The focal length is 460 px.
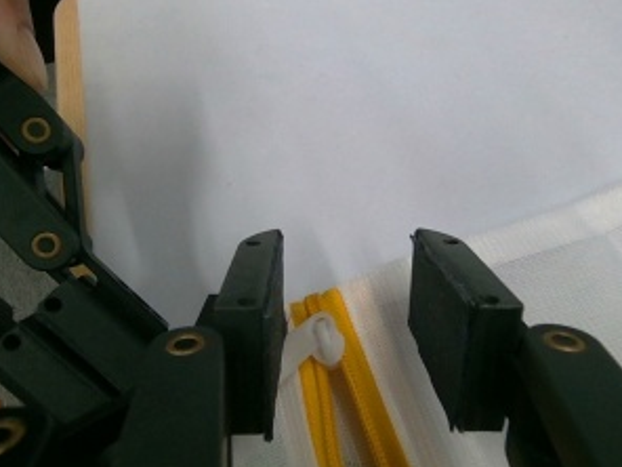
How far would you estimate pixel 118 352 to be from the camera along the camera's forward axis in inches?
3.59

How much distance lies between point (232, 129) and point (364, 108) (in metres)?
0.046

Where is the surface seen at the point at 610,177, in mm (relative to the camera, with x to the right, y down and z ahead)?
(85, -16, 129)

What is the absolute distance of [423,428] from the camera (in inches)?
4.03

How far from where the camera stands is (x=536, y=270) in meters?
0.115

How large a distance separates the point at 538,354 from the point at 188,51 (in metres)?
0.170

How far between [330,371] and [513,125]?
0.312ft

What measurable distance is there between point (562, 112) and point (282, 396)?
0.394ft

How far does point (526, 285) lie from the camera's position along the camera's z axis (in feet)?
0.372

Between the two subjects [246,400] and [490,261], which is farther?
[490,261]

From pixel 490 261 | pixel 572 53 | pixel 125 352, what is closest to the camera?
pixel 125 352

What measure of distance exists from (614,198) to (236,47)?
140mm

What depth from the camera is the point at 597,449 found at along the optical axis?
4.5cm

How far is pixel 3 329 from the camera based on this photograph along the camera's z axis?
3.59 inches

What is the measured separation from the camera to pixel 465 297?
0.067m

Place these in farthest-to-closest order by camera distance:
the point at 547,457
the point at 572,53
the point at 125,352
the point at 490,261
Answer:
the point at 572,53, the point at 490,261, the point at 125,352, the point at 547,457

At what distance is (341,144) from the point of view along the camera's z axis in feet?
0.488

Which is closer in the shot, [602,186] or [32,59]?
[32,59]

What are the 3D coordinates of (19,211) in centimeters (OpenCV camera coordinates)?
(-5.7, -0.4, 8.8)

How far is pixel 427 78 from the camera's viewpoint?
0.517 ft

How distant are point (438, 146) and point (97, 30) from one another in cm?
15.4

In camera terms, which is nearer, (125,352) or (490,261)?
(125,352)

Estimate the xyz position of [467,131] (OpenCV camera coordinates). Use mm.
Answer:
(49, -32, 144)
